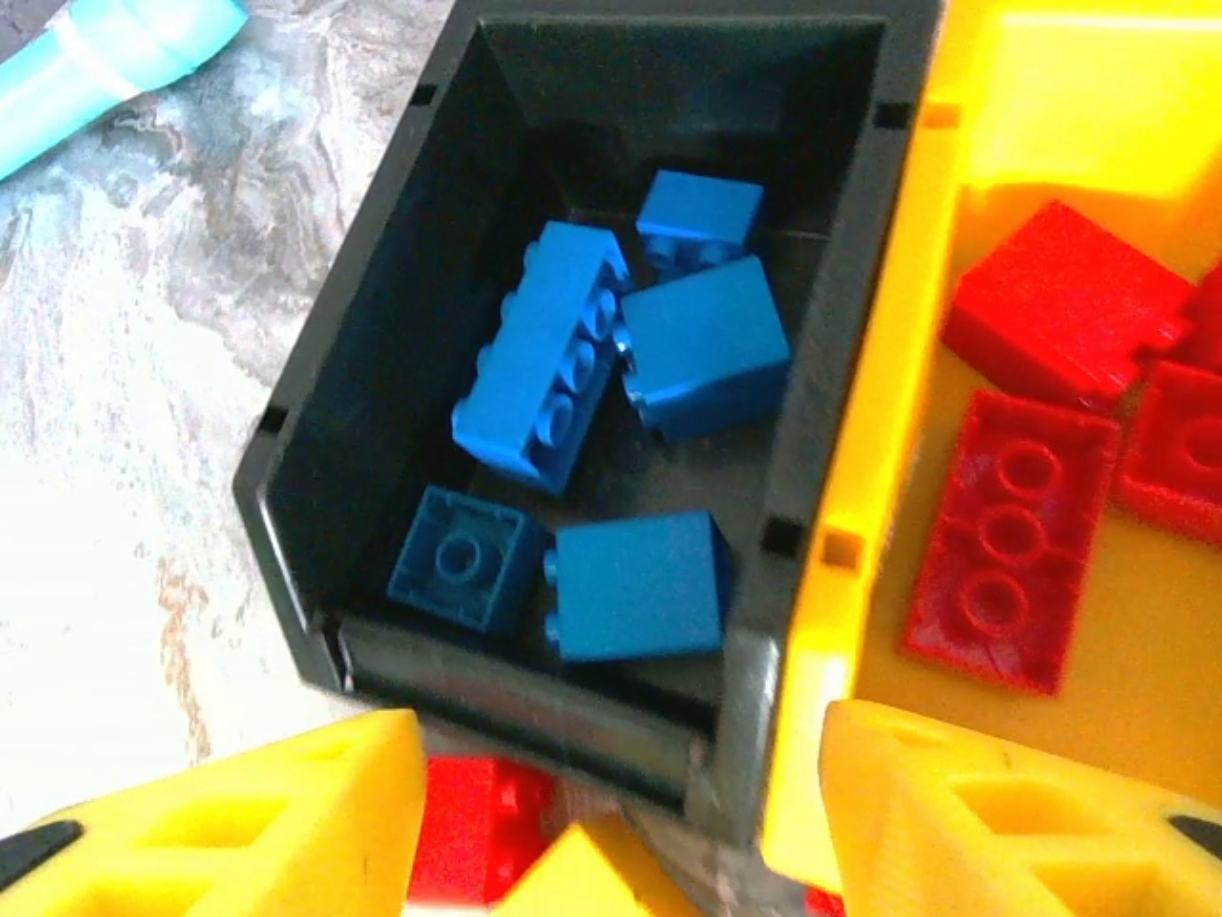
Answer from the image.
the square blue lego near (468, 558) breadth = 0.037m
Distance (the blue brick near (694, 224), the yellow bin near (1083, 104)) = 0.092m
